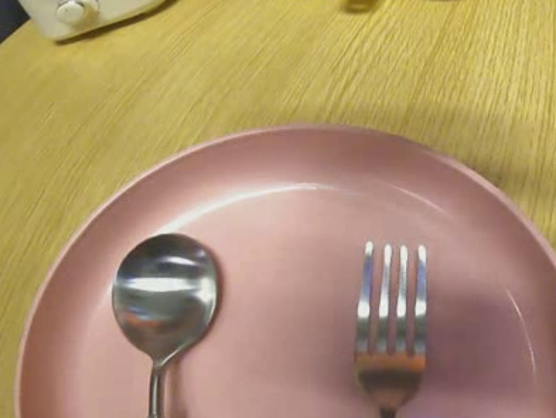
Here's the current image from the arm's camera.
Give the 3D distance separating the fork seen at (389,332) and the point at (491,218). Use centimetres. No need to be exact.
Roughly 6 cm.
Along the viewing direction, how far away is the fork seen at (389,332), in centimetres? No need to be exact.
Its depth is about 16 cm.
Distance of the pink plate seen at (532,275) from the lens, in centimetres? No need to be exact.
It's roughly 15 cm from the lens.
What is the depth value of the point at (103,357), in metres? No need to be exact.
It's roughly 0.17 m from the lens.
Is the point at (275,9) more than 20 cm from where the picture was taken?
Yes
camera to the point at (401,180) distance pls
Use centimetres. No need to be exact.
It's about 18 cm away.
